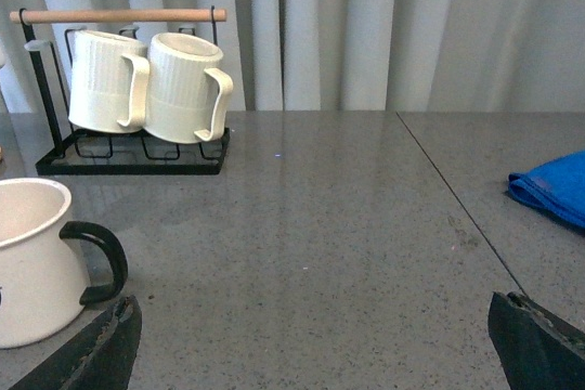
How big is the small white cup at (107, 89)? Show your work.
Real size ~ 10.1 cm
Opposite edges: (104, 131), (113, 35)
Size in pixels = sqrt((113 - 104)**2 + (131 - 35)**2) = 96 px
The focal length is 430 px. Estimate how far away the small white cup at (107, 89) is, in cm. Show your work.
Distance from the camera = focal length * real size / size in pixels = 430 * 10.1 / 96 = 45.2 cm
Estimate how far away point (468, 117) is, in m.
0.70
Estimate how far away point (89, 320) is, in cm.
31.2
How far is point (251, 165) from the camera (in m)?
0.55
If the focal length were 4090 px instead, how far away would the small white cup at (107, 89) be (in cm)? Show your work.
Distance from the camera = focal length * real size / size in pixels = 4090 * 10.1 / 96 = 430.3 cm
